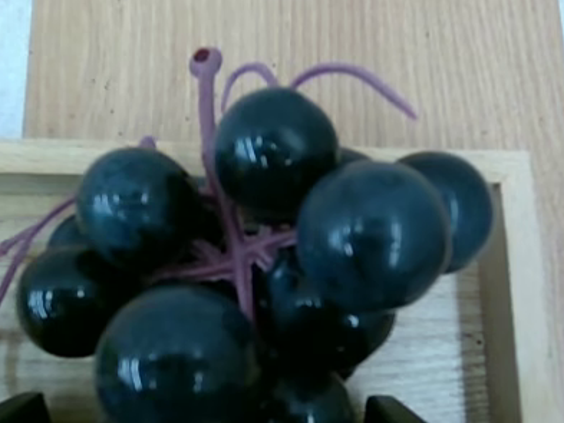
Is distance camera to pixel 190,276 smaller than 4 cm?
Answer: Nope.
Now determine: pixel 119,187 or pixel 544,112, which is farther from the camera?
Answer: Pixel 544,112.
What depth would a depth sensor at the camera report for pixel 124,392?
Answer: Approximately 6.9 cm.
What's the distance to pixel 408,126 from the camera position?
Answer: Approximately 15.7 cm.
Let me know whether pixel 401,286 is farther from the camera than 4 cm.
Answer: Yep.
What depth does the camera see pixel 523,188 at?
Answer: Approximately 12.9 cm.
